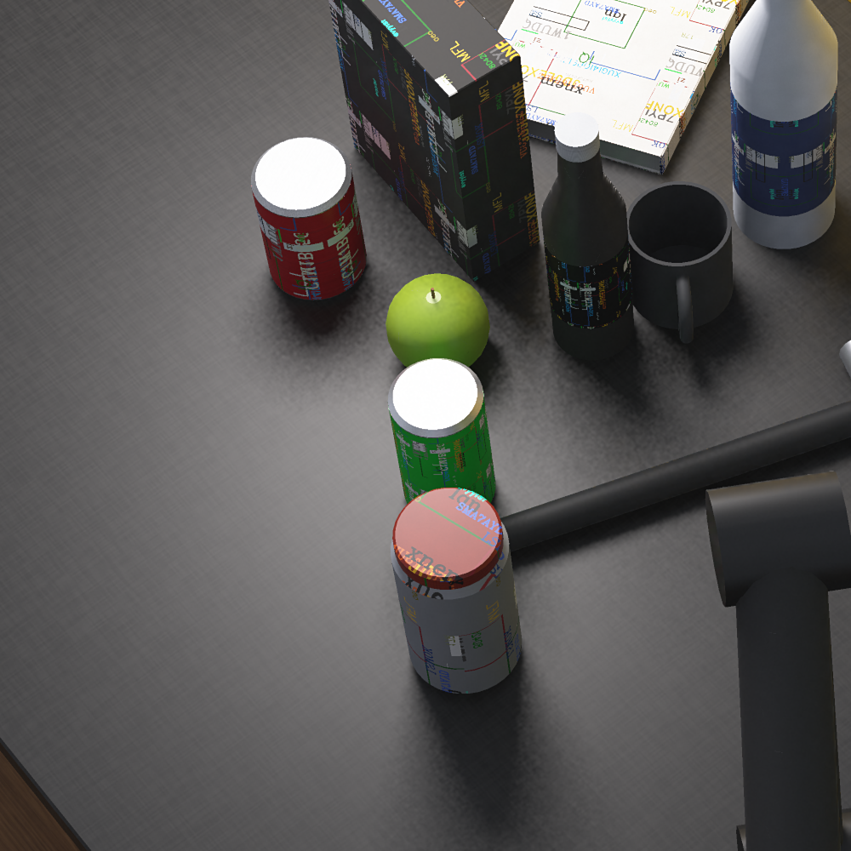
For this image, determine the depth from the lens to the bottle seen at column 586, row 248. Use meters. 2.29
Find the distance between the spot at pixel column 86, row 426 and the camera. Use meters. 2.41
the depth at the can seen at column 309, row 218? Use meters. 2.37
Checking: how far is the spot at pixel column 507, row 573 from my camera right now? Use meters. 2.17
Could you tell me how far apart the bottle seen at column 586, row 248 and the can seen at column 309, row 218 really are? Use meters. 0.21
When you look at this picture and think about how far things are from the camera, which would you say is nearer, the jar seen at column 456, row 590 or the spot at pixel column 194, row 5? jar seen at column 456, row 590
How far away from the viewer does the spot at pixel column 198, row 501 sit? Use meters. 2.37
